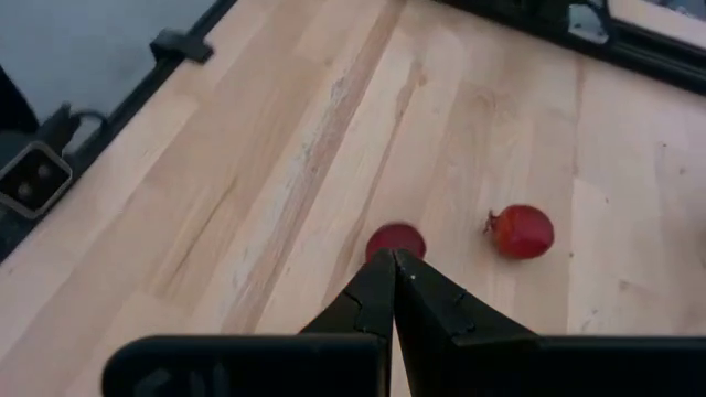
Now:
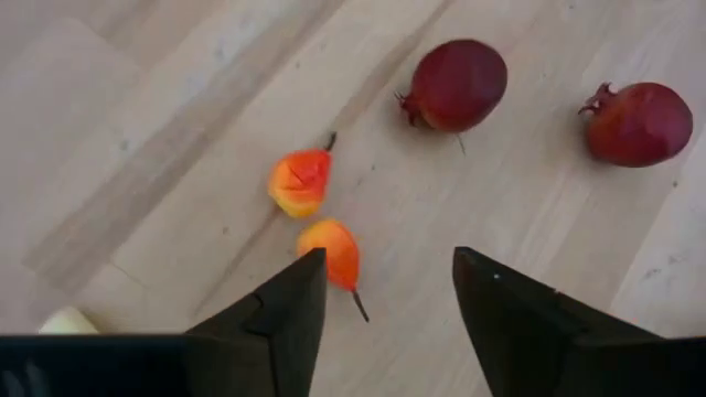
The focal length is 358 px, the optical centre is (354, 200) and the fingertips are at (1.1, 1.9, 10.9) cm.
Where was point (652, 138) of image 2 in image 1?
[530, 240]
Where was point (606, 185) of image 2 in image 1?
[522, 273]
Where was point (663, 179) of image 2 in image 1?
[559, 255]
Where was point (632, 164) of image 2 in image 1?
[530, 257]
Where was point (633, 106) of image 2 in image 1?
[511, 223]
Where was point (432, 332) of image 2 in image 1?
out of view
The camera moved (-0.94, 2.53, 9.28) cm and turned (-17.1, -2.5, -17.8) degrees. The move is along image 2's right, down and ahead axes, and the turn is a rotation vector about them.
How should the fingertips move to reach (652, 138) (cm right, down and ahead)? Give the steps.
Same point in image 1: (530, 240)
Lens distortion: small
Corrected for the turn = (530, 240) rotated by (17.1, 2.5, 17.8) degrees = (543, 189)
Shift in x = 543 - 652 = -109 px
Pixels from centre = 543 - 354 = 189 px
Depth = (focal length * move right - pixels from centre * move ahead) / shift = (358 * (-0.94) - 189 * 9.28) / (-109) = (-336.52 - 1753.92) / (-109) = -2090.44 / (-109) = 19.2 cm
Right of the camera ~ 16.2 cm
Down from the camera ~ -3.4 cm
From the fingertips = (right, down, depth) - fingertips = (16.2, -3.4, 19.2) - (1.1, 1.9, 10.9) = (15.1, -5.3, 8.3) cm
Is that point where the fingertips would close? no
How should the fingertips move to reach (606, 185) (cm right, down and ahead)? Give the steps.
Same point in image 1: (522, 273)
Lens distortion: small
Corrected for the turn = (522, 273) rotated by (17.1, 2.5, 17.8) degrees = (521, 217)
Shift in x = 521 - 606 = -85 px
Pixels from centre = 521 - 354 = 167 px
Depth = (focal length * move right - pixels from centre * move ahead) / shift = (358 * (-0.94) - 167 * 9.28) / (-85) = (-336.52 - 1549.76) / (-85) = -1886.28 / (-85) = 22.2 cm
Right of the camera ~ 15.8 cm
Down from the camera ~ -0.9 cm
From the fingertips = (right, down, depth) - fingertips = (15.8, -0.9, 22.2) - (1.1, 1.9, 10.9) = (14.7, -2.8, 11.3) cm
Is that point where the fingertips would close? no
